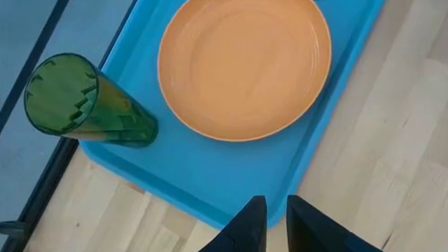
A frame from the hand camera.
Input: With the camera turning leftward, would whatever is at the centre of the current view leave the shot later or earlier than the green cup?
Output: Earlier
Input: Which border of the image, right or left, is nearer to the green cup?
Output: Left
